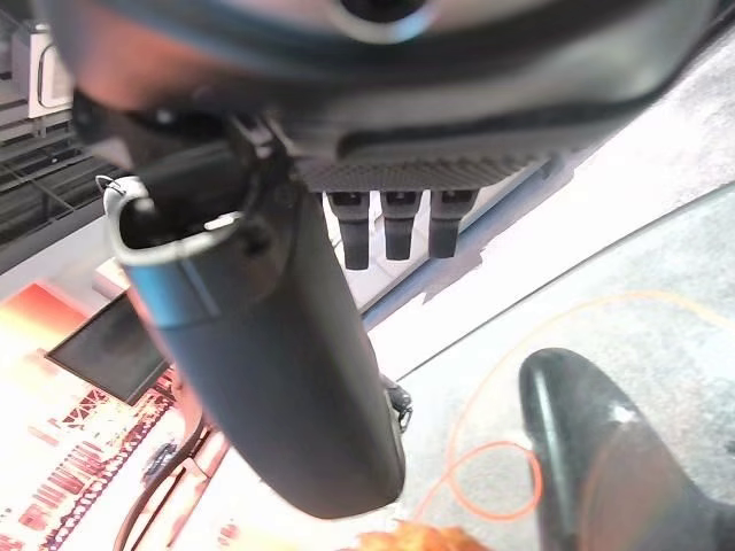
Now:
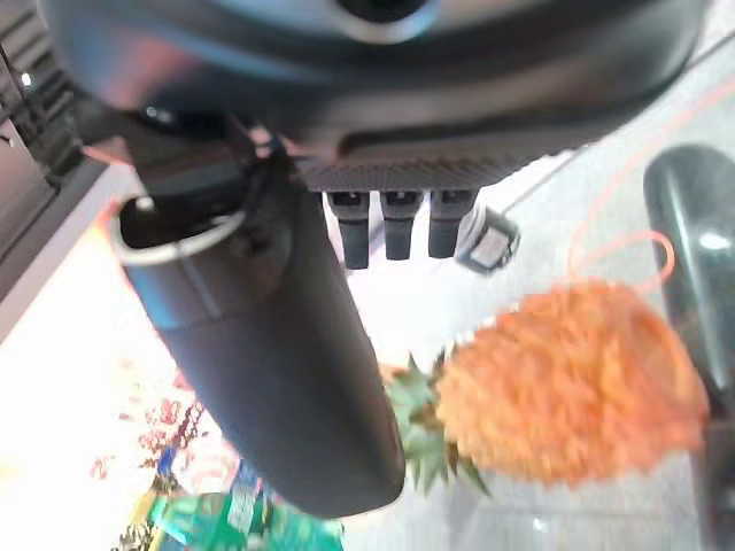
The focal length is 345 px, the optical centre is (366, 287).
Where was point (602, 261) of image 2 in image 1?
[479, 457]
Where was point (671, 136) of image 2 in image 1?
[537, 339]
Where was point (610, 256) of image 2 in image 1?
[486, 454]
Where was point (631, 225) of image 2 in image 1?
[504, 422]
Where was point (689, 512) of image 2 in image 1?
out of view
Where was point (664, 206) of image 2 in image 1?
[531, 409]
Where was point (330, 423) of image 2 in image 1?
on the gripper
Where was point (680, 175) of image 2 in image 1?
[544, 380]
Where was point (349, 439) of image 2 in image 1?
on the gripper
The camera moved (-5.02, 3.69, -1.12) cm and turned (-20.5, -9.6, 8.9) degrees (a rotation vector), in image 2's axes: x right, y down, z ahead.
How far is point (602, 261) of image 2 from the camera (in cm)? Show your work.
In image 1: (479, 457)
Lens distortion: small
Corrected for the turn = (479, 457) rotated by (20.5, 9.6, -8.9) degrees = (549, 306)
Disparity in x = 549 - 602 = -53 px
Pixels from centre = 549 - 366 = 183 px
Depth = (focal length · move right - pixels from centre · move ahead) / disparity = (345 · (-5.02) - 183 · (-1.12)) / (-53) = (-1731.9 - (-204.96)) / (-53) = -1526.94 / (-53) = 28.8 cm
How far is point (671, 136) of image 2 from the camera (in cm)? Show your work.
In image 1: (537, 339)
Lens distortion: small
Corrected for the turn = (537, 339) rotated by (20.5, 9.6, -8.9) degrees = (619, 177)
Disparity in x = 619 - 671 = -52 px
Pixels from centre = 619 - 366 = 253 px
Depth = (focal length · move right - pixels from centre · move ahead) / disparity = (345 · (-5.02) - 253 · (-1.12)) / (-52) = (-1731.9 - (-283.36)) / (-52) = -1448.54 / (-52) = 27.9 cm
